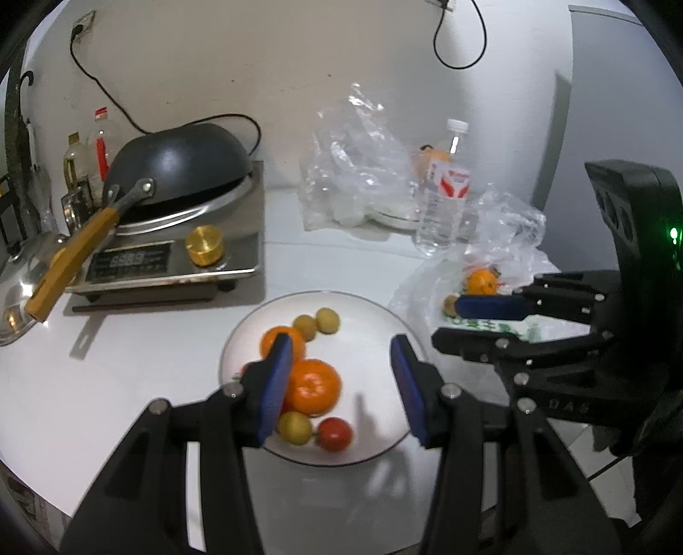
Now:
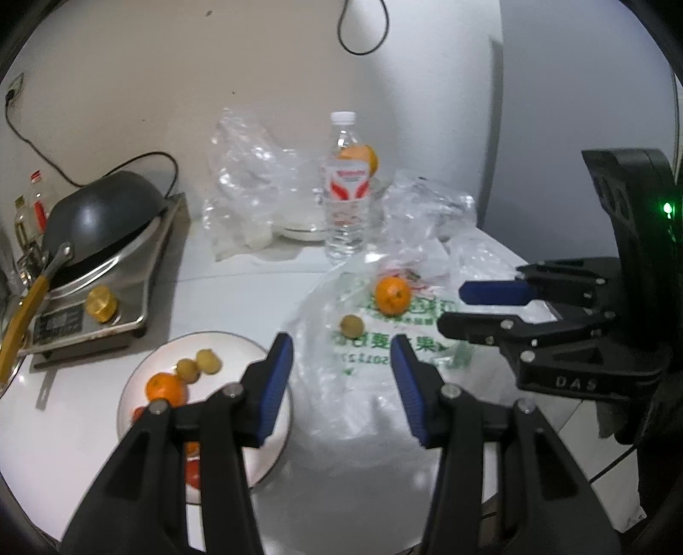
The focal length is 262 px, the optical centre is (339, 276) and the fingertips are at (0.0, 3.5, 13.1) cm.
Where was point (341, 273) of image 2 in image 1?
[443, 259]
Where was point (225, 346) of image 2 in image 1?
[347, 307]
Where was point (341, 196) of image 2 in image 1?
[448, 193]
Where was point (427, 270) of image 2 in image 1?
[510, 269]
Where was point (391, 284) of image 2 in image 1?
[482, 276]
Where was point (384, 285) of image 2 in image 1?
[477, 275]
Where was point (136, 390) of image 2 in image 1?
[245, 342]
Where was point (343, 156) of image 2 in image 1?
[442, 158]
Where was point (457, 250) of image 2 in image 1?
[529, 258]
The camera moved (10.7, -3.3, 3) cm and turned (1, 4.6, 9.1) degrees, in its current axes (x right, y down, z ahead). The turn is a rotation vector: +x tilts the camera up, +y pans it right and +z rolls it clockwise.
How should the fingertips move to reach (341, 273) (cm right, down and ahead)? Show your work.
Same point in image 1: (443, 259)
Lens distortion: too large to triangulate
Depth by eye ≈ 32.0 cm
Right of the camera = (x − centre x) × depth / focal length = (341 − 339) × 32.0 / 262 = 0.2 cm
Down from the camera = (y − centre y) × depth / focal length = (273 − 276) × 32.0 / 262 = -0.4 cm
From the fingertips = (right, down, depth) − fingertips = (0.2, -0.4, 32.0) − (0.0, 3.5, 13.1) = (0.2, -3.9, 18.9) cm
Between the fingers? no
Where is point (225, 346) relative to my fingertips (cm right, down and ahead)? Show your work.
Same point in image 1: (347, 307)
Lens distortion: too large to triangulate
Depth by eye ≈ 24.2 cm
Right of the camera ≈ -11.6 cm
Down from the camera ≈ 7.1 cm
From the fingertips = (right, down, depth) − fingertips = (-11.6, 7.1, 24.2) − (0.0, 3.5, 13.1) = (-11.6, 3.6, 11.1) cm
Between the fingers? no
